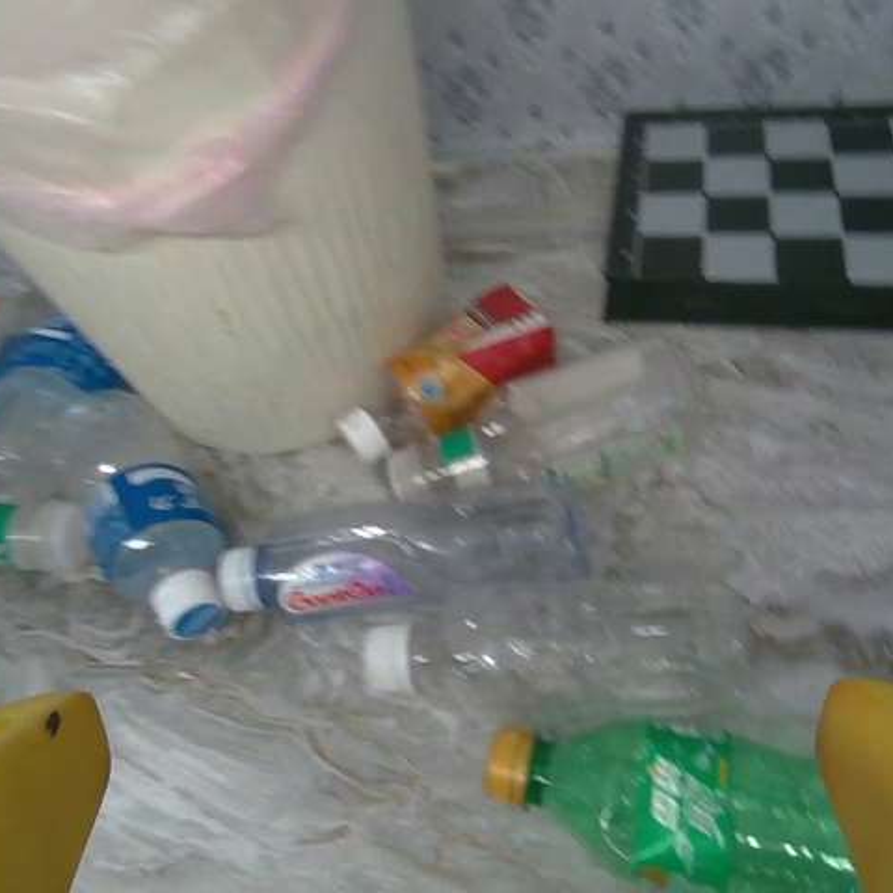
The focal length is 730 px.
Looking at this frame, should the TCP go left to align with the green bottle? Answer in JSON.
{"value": false}

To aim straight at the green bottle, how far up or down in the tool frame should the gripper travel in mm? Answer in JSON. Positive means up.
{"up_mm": -153}

